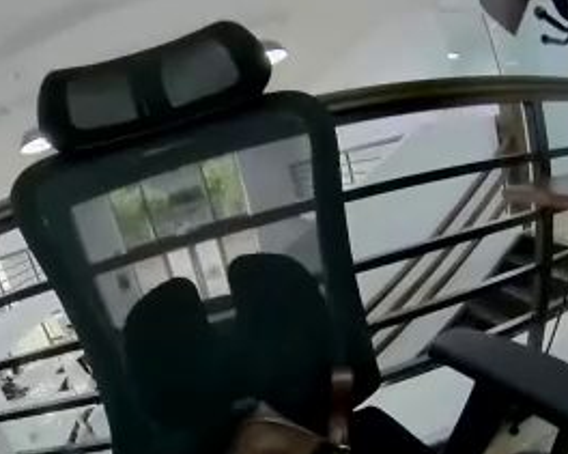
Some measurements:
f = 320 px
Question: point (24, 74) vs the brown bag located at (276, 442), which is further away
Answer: Point (24, 74).

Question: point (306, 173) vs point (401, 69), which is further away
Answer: Point (401, 69).

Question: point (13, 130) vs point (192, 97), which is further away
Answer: Point (13, 130).

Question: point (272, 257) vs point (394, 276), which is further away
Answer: Point (394, 276).

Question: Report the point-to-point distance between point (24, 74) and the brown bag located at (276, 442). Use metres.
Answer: 4.88 m.

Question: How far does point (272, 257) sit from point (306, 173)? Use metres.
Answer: 0.14 m.

